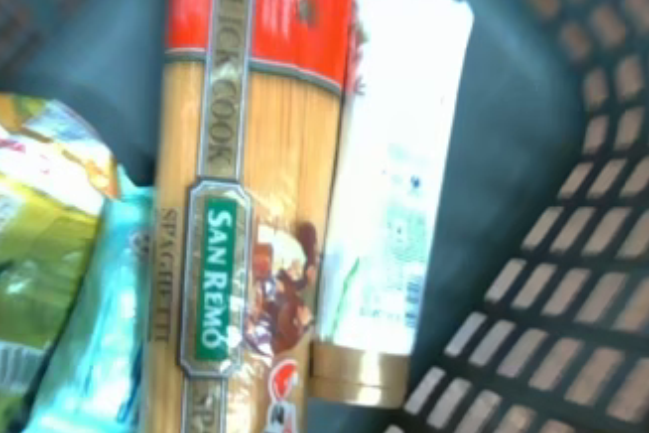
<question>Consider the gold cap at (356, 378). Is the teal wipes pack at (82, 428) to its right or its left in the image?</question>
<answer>left</answer>
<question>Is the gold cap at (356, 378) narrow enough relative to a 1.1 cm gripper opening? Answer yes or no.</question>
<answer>No</answer>
